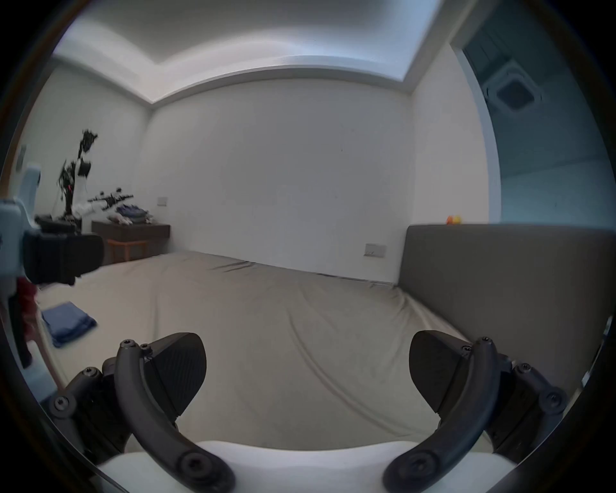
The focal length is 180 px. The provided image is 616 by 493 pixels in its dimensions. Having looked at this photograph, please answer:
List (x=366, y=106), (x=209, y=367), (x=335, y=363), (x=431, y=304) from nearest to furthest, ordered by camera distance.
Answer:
(x=209, y=367), (x=335, y=363), (x=431, y=304), (x=366, y=106)

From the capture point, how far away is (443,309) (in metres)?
0.720

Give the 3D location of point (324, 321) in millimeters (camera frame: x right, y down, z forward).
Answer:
(76, 336, 779)

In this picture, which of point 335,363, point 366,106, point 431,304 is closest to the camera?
point 335,363

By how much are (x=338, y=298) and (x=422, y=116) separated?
178.2 cm

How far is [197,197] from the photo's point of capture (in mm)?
1492

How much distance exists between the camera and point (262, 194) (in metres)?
1.447

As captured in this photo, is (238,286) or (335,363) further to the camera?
(238,286)

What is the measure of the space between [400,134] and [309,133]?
851 mm

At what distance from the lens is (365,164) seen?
1377mm

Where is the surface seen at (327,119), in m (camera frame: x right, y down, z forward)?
(0.175, -1.149, 1.377)

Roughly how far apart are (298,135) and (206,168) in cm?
92.1

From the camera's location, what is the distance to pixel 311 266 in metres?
1.448

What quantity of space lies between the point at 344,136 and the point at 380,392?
1687 millimetres

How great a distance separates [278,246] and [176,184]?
4.278 feet

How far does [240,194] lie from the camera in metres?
1.460

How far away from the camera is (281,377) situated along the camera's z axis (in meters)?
0.395

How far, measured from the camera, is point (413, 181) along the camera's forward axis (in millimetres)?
1351

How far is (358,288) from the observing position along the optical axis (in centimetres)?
141.4

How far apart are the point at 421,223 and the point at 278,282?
3.827ft

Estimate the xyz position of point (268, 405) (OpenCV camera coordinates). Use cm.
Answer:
(-8.7, 34.7, 29.2)

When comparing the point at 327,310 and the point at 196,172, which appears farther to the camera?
the point at 196,172

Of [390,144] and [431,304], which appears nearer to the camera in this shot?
[431,304]
